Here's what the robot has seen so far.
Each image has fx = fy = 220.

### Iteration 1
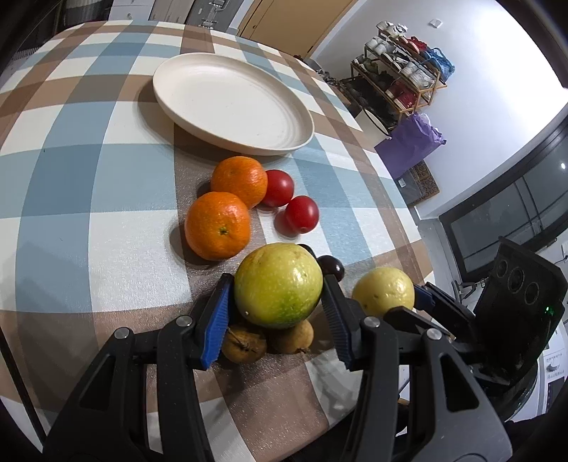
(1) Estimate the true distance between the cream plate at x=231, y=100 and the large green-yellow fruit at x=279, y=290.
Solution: Roughly 22.9 cm.
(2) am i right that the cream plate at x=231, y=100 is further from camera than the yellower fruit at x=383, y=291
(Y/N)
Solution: Y.

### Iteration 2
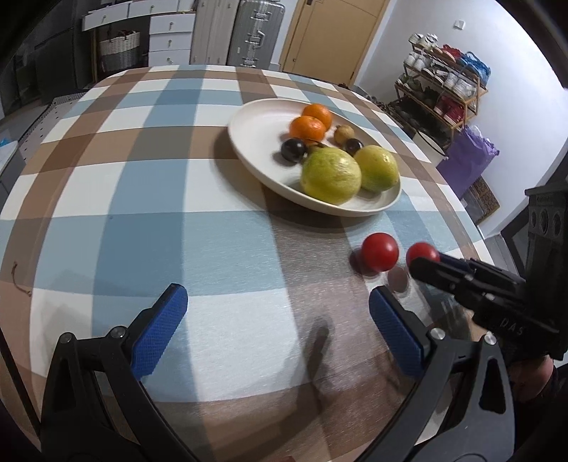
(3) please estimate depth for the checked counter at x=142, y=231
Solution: Roughly 13.2 cm.
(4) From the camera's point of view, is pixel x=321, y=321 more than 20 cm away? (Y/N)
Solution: N.
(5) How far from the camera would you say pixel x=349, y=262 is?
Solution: Roughly 16.3 cm.
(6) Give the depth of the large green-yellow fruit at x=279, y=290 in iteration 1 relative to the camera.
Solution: Roughly 9.6 cm.
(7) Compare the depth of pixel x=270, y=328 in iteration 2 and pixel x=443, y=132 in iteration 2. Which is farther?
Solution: Pixel x=443, y=132 in iteration 2.
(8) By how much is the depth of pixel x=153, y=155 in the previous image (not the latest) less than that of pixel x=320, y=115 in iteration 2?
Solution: 8.6 cm.
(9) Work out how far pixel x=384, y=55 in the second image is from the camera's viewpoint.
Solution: Roughly 160.0 cm.
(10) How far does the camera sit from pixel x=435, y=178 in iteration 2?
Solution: Roughly 32.6 cm.
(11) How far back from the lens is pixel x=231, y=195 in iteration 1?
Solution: Roughly 12.7 cm.
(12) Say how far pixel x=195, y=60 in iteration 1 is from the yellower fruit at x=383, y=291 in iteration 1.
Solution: Roughly 31.9 cm.
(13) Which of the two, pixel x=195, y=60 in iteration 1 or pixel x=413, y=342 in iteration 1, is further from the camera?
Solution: Pixel x=195, y=60 in iteration 1.
